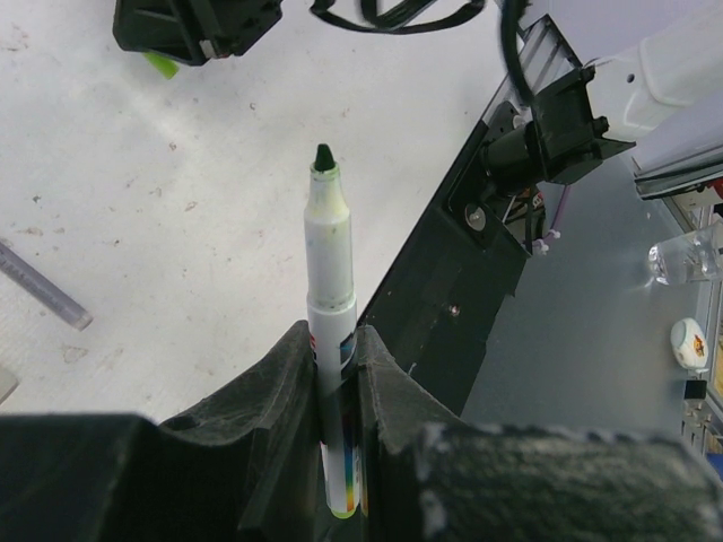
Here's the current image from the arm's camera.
Question: At what distance from the camera does the spot at (105, 409) appear?
Answer: ~11.2 inches.

Question: does the spot at (46, 194) exceed 22 inches in distance from the camera
(Y/N)
Answer: N.

Question: How much is the distance from the spot at (105, 409) to the spot at (350, 489)?
Answer: ~8.7 inches.

Question: What's the range from the camera to the spot at (566, 52)?
Answer: ~28.4 inches.

Question: Judge whether the spot at (350, 489) lies more than 2 inches away from the camera. (Y/N)
Answer: Y.

Question: Estimate the distance between the camera and the spot at (680, 77).
Answer: ~14.2 inches.

Question: How far into the scene is the spot at (0, 390), counting from the camera?
Answer: ~10.1 inches.

Question: In three-dimensional space, how far apart are the spot at (0, 390) and the spot at (637, 403)?
Answer: ~26.7 inches.

